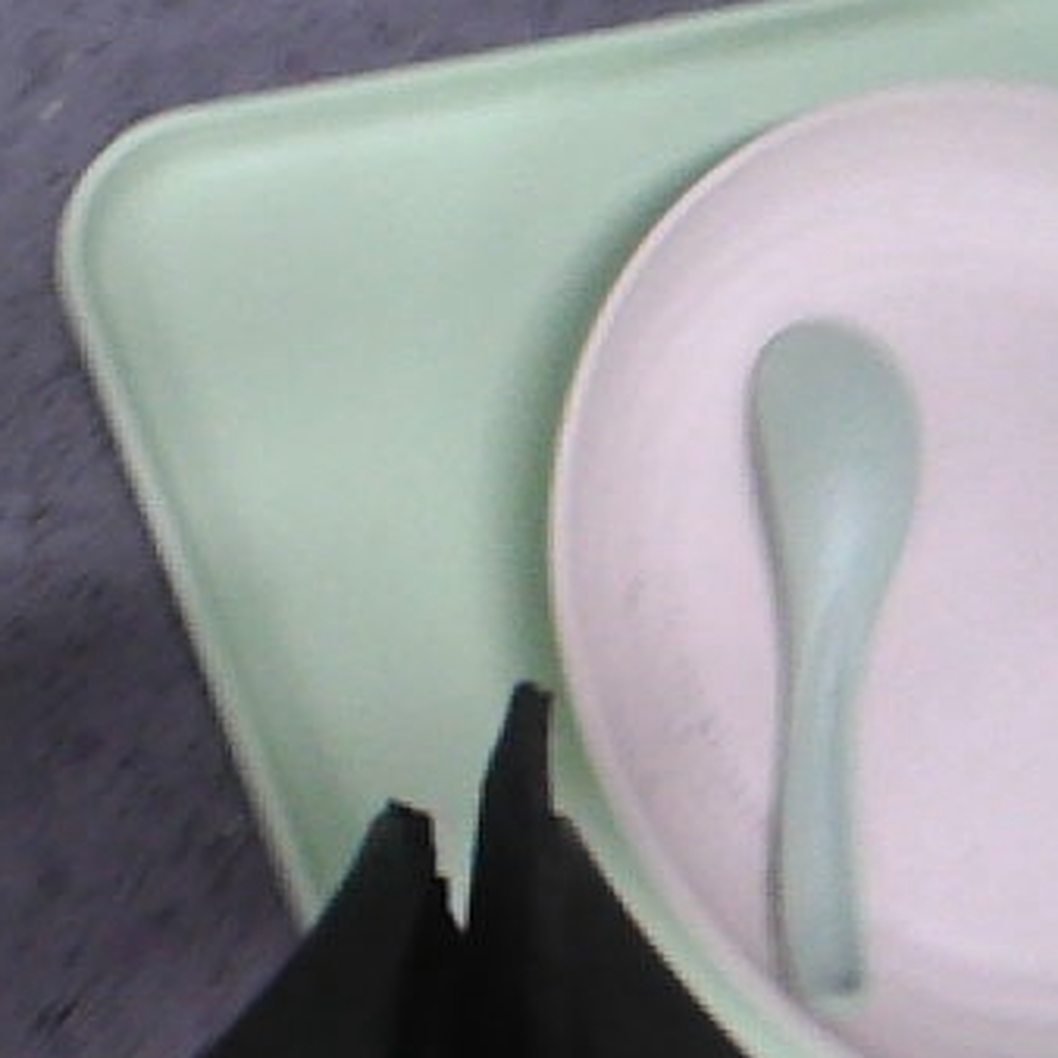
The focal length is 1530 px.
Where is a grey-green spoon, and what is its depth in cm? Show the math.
Pixel: (834, 402)
Endpoints: (830, 322), (861, 982)
Apparent size = √((861 - 830)² + (982 - 322)²) = 661 px
Physical size ≈ 13.6 cm
Distance from the camera = focal length · physical size / apparent size = 1530 · 13.6 / 661 = 31.5 cm
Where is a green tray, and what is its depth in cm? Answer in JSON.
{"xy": [333, 286], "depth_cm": 30.7}
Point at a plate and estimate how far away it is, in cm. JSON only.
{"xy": [1012, 236], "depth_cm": 34.6}
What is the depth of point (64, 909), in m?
0.270
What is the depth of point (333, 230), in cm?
30.9
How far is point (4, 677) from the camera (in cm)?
27.6
